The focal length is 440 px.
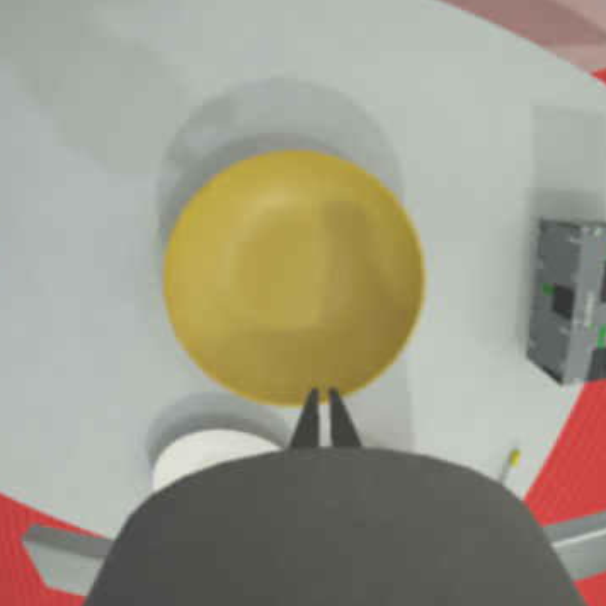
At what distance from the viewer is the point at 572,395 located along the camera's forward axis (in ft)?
1.219

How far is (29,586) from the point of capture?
4.447 ft

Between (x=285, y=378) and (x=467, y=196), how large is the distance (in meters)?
0.200

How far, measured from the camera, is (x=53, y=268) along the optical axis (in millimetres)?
331

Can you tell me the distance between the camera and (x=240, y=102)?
301mm

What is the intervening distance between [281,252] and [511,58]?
0.244 meters

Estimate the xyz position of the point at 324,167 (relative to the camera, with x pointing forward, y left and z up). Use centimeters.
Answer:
(28.7, -1.4, 9.1)

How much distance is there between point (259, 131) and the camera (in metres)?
0.307

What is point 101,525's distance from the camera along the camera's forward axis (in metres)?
0.405

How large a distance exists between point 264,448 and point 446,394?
163mm

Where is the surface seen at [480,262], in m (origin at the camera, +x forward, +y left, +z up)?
(0.335, -0.143, 0.031)

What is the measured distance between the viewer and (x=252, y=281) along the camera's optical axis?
33.3 cm

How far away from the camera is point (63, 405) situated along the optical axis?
0.366m

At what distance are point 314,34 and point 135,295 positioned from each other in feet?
0.802

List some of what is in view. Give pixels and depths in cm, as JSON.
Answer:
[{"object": "bowl", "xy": [293, 278], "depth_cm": 33.3}, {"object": "box", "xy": [588, 298], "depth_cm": 27.9}]
